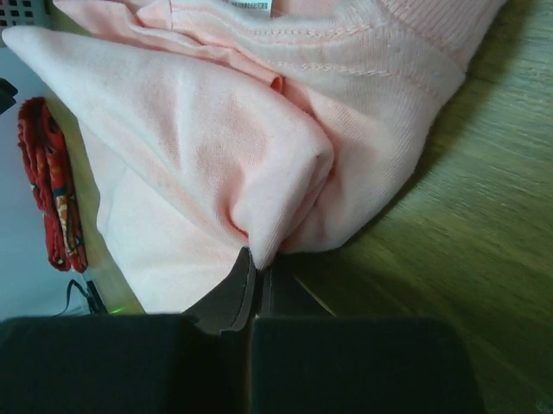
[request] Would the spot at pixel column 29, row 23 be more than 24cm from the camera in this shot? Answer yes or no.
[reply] yes
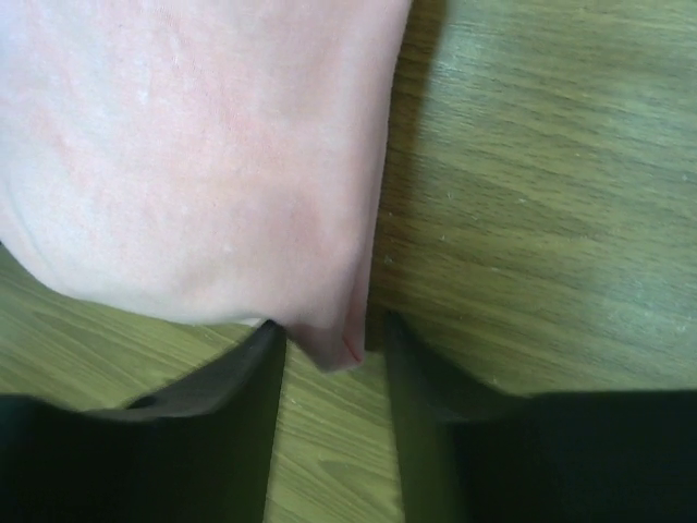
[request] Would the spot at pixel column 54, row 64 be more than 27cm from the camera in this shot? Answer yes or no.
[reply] no
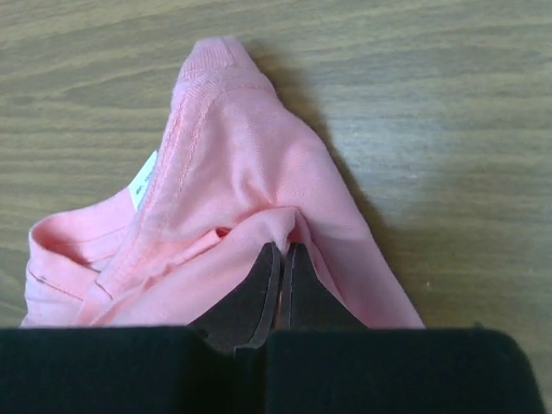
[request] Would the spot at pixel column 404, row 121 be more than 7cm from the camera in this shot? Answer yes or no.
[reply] yes
